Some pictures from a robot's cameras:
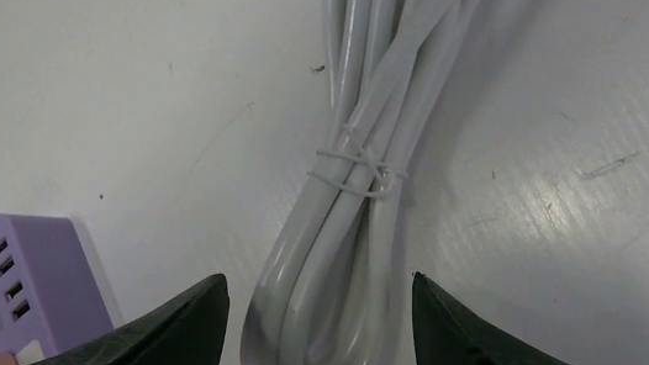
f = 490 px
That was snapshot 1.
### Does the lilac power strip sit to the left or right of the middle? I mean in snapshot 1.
left

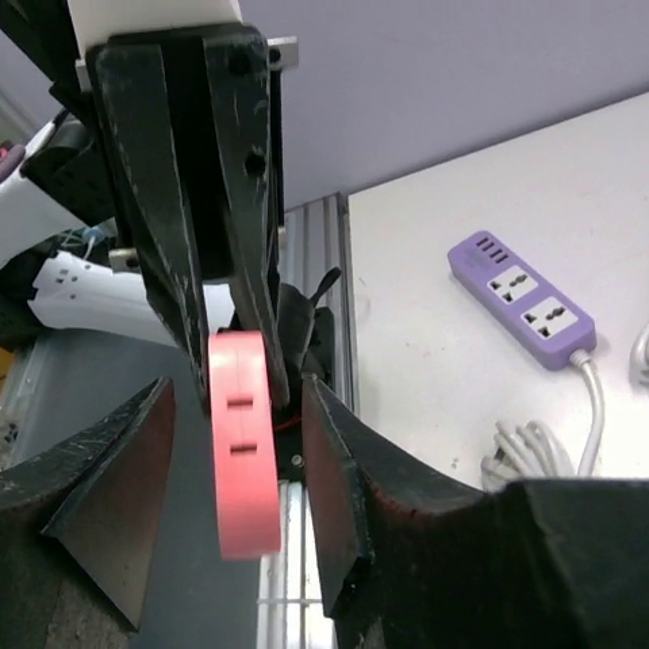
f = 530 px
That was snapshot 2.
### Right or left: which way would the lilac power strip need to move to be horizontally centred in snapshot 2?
left

